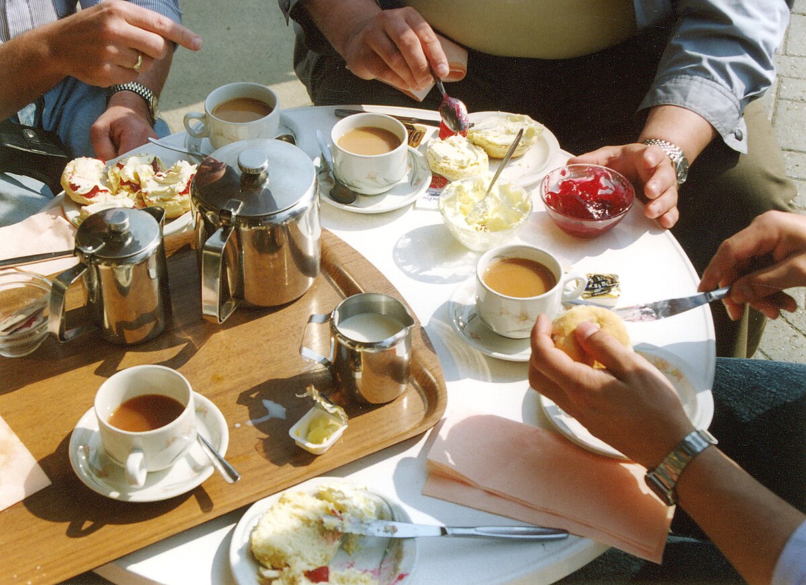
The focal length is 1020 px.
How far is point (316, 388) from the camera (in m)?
0.898
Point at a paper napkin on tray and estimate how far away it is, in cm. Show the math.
Position in the image: (545, 483)
Edges: (432, 446), (669, 524)
Span in pixels = √((669 - 432)² + (524 - 446)²) = 250 px
Physical span ≈ 20.2 cm
Distance = focal length · physical span / span in pixels = 1020 · 20.2 / 250 = 82.4 cm
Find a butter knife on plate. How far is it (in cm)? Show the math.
Position in the image: (449, 531)
Edges: (339, 528), (567, 534)
Span in pixels = √((567 - 339)² + (534 - 528)²) = 228 px
Physical span ≈ 17.4 cm
Distance = focal length · physical span / span in pixels = 1020 · 17.4 / 228 = 77.8 cm
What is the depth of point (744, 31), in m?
1.159
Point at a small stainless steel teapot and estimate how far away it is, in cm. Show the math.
Position in the image: (255, 226)
Edges: (247, 303), (263, 138)
Span in pixels = √((263 - 247)² + (303 - 138)²) = 166 px
Physical span ≈ 14.6 cm
Distance = focal length · physical span / span in pixels = 1020 · 14.6 / 166 = 89.7 cm
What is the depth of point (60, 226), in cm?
104.1
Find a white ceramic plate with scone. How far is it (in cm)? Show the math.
Position in the image: (672, 374)
Edges: (557, 429), (692, 384)
Span in pixels = √((692 - 557)² + (429 - 384)²) = 142 px
Physical span ≈ 12.3 cm
Distance = focal length · physical span / span in pixels = 1020 · 12.3 / 142 = 88.4 cm
